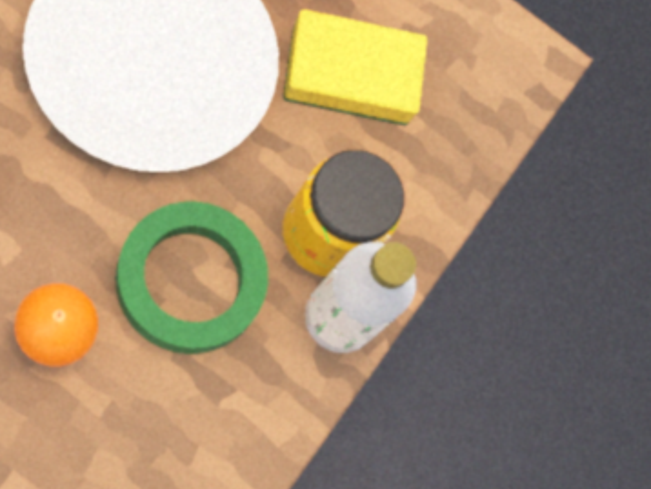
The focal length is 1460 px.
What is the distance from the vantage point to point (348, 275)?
1.04 m

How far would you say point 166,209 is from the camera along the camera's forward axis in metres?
1.12

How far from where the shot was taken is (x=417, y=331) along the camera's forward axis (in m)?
2.14

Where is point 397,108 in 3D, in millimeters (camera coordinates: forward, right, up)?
(1184, 58, 111)

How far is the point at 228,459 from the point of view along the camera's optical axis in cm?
110.5

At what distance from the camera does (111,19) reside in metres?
1.18

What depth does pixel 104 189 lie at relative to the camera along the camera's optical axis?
1.14 metres

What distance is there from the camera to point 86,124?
1.14 meters

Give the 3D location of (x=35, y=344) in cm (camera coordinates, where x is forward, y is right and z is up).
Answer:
(105.0, -20.8, -7.2)

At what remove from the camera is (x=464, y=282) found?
218.2 cm

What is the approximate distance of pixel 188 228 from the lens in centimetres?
113.0
